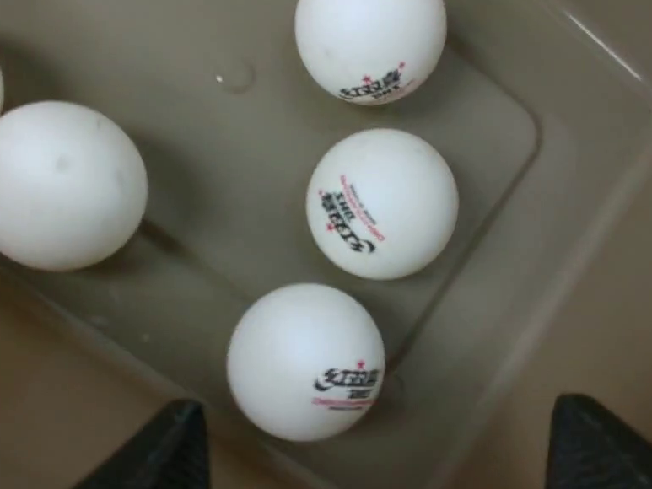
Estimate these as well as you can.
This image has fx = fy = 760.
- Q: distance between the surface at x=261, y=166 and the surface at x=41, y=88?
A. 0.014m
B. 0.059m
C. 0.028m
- B.
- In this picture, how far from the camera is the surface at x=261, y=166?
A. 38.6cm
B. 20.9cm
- B.
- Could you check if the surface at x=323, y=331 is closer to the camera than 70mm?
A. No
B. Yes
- A.
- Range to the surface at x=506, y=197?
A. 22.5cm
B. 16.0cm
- A.
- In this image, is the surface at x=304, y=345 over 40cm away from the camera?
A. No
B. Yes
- A.
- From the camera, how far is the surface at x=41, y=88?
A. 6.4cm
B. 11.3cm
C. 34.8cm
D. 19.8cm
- D.
